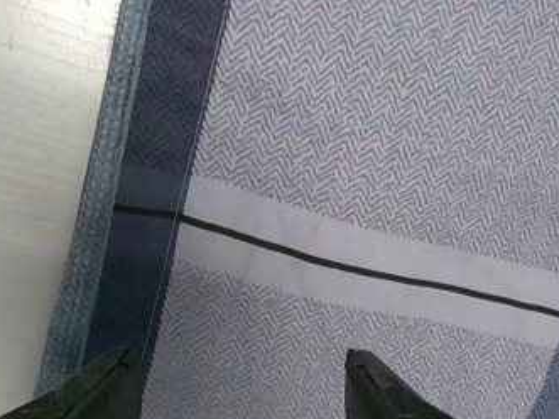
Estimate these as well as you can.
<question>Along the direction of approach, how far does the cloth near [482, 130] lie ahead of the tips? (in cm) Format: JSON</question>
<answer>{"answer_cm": 9.8}</answer>
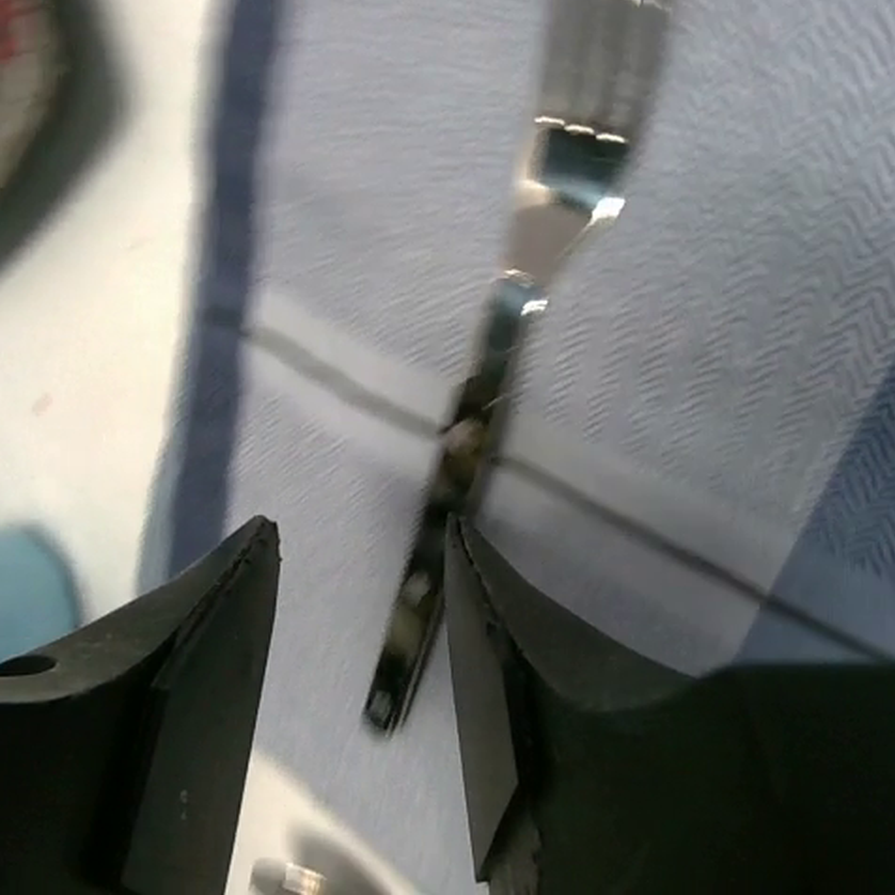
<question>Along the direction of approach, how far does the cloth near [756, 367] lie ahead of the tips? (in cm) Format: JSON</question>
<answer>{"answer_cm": 2.4}</answer>
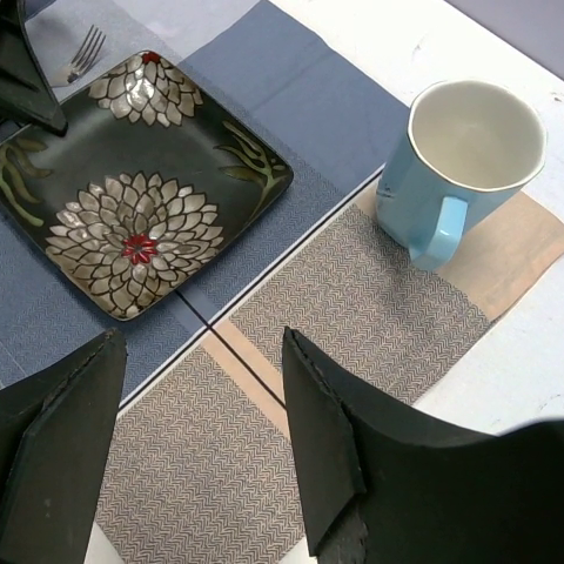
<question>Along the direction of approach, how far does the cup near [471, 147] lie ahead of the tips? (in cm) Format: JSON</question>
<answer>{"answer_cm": 18.0}</answer>
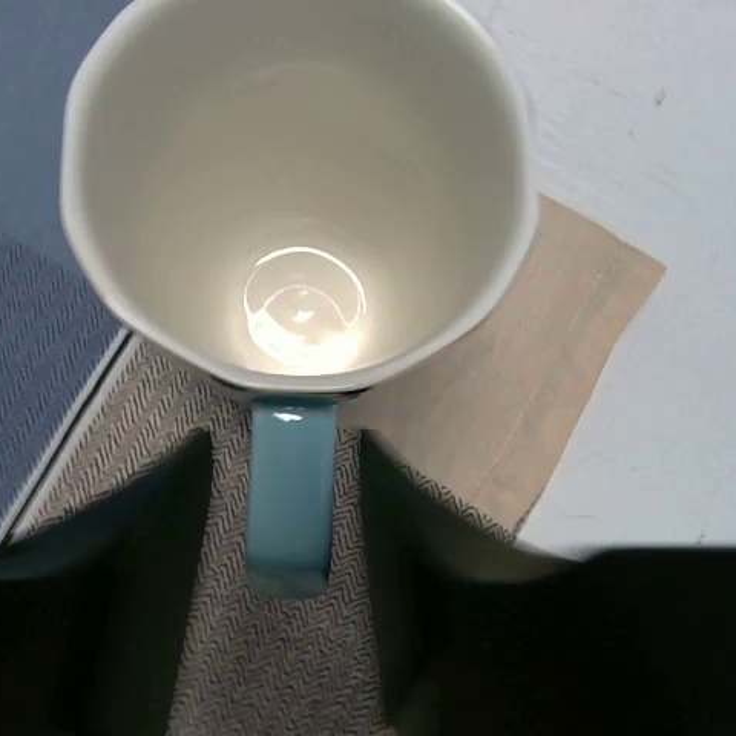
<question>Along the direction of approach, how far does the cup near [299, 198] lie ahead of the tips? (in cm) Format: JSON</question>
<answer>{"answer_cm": 5.0}</answer>
